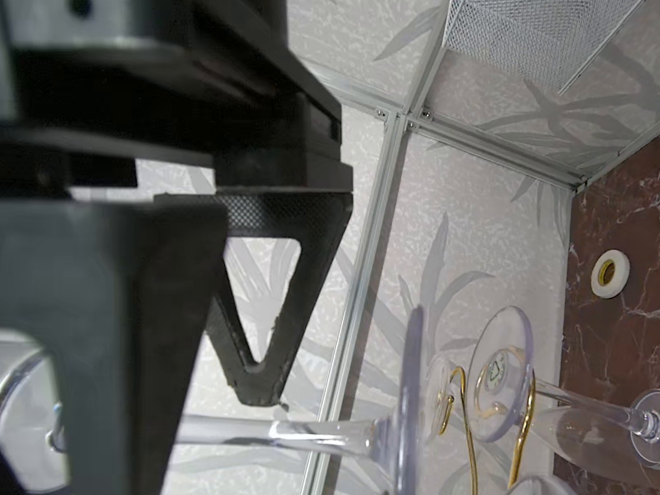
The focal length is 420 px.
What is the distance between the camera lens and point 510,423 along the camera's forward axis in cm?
18.5

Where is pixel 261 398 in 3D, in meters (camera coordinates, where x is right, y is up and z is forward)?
(-0.023, -0.051, 0.152)

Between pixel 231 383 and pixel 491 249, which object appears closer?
pixel 231 383

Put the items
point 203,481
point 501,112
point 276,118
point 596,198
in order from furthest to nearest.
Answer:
point 501,112 > point 596,198 > point 203,481 > point 276,118

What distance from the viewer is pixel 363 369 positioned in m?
0.678

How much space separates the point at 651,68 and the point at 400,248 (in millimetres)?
478

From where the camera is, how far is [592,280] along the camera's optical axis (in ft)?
2.053

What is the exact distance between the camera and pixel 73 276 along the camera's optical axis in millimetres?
53

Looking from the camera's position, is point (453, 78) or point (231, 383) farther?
point (453, 78)

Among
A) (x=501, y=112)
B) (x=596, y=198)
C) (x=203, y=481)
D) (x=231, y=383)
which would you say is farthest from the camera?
(x=501, y=112)

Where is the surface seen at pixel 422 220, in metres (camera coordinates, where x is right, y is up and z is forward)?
(0.179, 0.047, 0.778)

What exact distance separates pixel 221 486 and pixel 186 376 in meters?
0.632

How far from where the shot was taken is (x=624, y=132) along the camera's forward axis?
697mm

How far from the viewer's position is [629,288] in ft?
1.804

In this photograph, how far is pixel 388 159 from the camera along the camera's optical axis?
77.6cm

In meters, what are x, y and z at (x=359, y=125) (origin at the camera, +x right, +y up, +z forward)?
(0.065, 0.215, 0.823)

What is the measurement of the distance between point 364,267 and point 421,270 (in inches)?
4.74

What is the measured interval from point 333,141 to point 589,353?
2.170 feet

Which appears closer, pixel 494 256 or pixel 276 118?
pixel 276 118

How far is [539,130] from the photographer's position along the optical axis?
761mm

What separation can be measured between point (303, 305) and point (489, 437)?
0.128m

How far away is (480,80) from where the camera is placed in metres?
0.712

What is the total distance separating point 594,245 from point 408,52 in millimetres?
446
